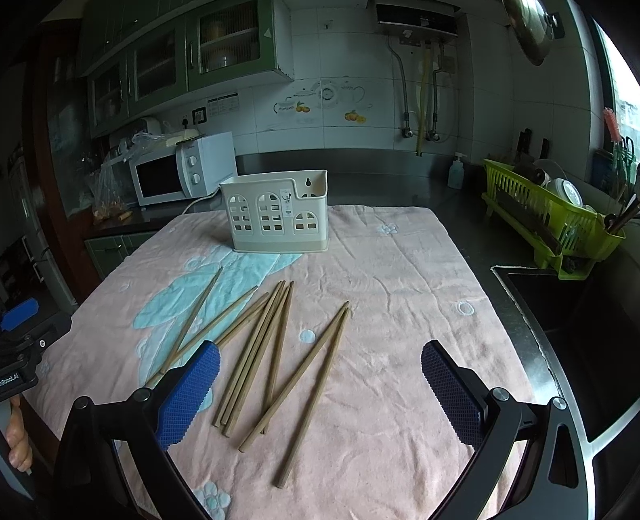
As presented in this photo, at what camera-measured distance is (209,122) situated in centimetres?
106.5

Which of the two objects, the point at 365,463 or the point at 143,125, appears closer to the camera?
the point at 365,463

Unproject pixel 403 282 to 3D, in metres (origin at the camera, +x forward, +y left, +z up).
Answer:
(0.379, -0.132, -0.035)

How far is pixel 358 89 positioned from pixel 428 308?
105.5 cm

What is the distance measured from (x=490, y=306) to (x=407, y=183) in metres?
0.776

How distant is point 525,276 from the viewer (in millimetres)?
401

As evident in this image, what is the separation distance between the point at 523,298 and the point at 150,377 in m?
0.612

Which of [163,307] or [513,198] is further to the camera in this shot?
[513,198]

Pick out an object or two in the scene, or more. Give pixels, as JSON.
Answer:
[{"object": "lime-green dish rack", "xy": [549, 225]}]

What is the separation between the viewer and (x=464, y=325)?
291 mm

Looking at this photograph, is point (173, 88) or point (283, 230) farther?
point (173, 88)

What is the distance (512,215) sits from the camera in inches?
20.71

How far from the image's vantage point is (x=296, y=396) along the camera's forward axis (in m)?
0.228

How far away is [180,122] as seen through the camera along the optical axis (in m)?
1.060

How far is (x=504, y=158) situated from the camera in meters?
0.839

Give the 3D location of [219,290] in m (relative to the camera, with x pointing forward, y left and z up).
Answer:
(0.384, 0.166, -0.049)

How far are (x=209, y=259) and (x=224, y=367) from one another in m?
0.270

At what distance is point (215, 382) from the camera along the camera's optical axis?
0.792 feet
